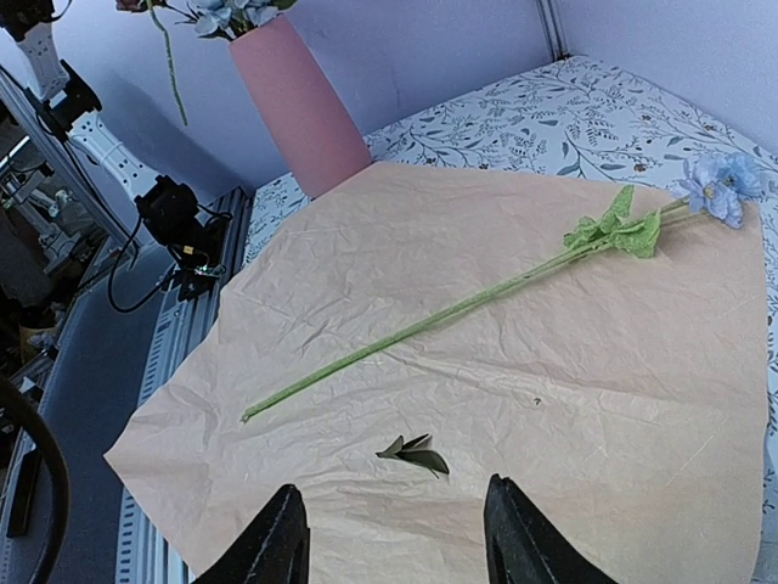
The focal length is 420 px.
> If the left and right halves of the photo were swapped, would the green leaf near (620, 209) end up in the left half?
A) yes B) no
A)
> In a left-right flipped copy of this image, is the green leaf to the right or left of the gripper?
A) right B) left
B)
